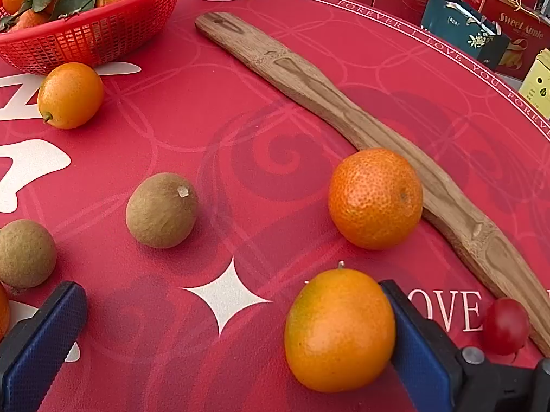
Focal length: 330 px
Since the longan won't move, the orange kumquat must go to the left in the image to meet it.
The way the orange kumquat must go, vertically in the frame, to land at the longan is up.
